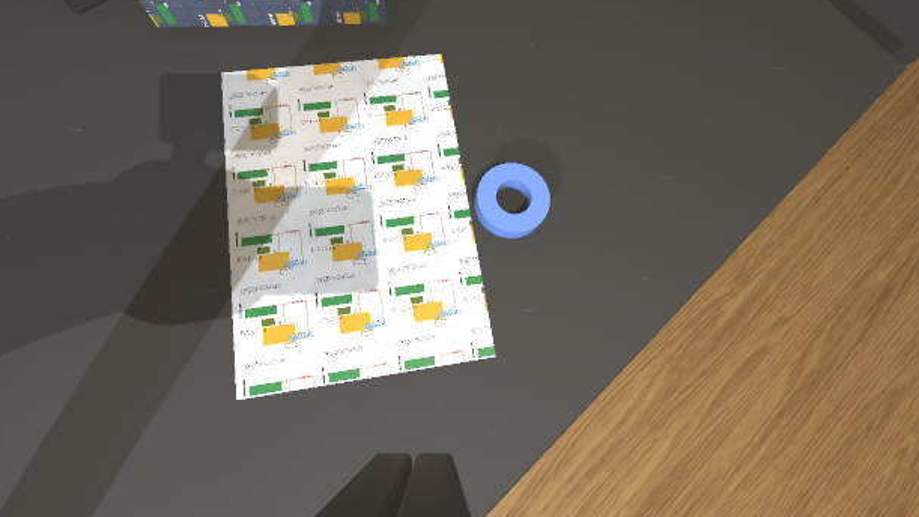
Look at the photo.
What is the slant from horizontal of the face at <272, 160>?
0 deg
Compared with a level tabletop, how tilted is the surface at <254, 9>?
90 deg
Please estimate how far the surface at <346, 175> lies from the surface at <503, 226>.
149 millimetres
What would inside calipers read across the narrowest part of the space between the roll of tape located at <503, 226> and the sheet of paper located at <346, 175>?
5 millimetres
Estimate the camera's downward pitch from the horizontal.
76 deg
